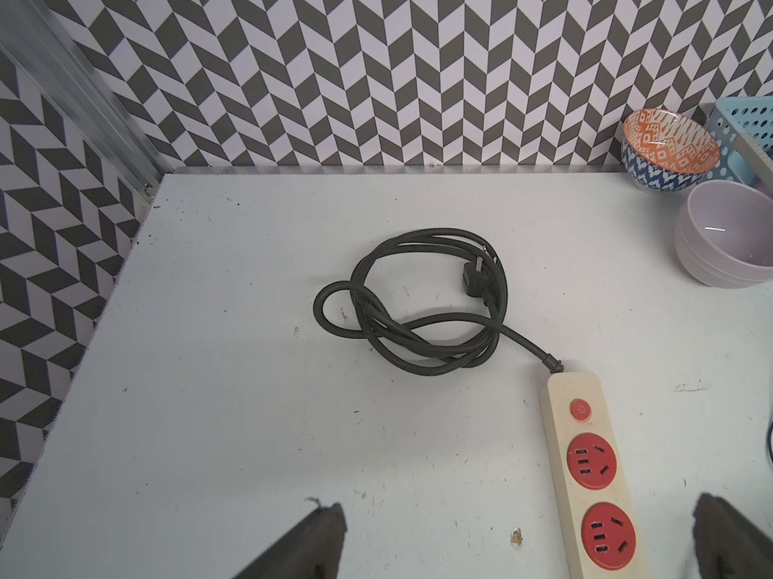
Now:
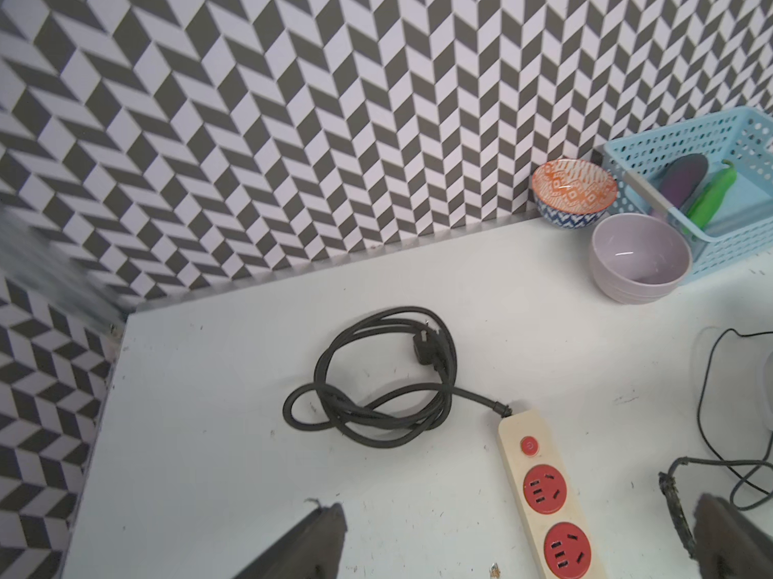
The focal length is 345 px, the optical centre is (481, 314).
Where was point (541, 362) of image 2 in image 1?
[600, 325]
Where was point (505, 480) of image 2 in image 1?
[542, 442]
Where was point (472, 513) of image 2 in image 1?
[501, 465]
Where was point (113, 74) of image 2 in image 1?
out of view
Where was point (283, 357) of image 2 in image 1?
[318, 255]
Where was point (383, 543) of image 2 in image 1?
[399, 472]
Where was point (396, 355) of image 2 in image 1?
[442, 280]
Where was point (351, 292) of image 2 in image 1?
[401, 205]
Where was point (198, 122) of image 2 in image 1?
out of view
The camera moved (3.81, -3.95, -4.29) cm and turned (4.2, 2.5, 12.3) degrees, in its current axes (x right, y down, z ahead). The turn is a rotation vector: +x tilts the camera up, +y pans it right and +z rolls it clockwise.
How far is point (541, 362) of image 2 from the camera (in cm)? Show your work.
In image 1: (600, 325)
Lens distortion: small
With the camera's turn undone = (600, 325) rotated by (-4.2, -2.5, -12.3) degrees = (586, 326)
Disparity in x = 586 - 541 = 45 px
Pixels from centre = 586 - 481 = 105 px
Depth = (focal length · move right - pixels from centre · move ahead) / disparity = (345 · 3.81 - 105 · (-4.29)) / 45 = (1314.45 - (-450.45)) / 45 = 1764.9 / 45 = 39.2 cm
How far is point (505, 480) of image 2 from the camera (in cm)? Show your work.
In image 1: (542, 442)
Lens distortion: small, but non-square pixels can throw off triangulation
Estimated depth ≈ 32.4 cm
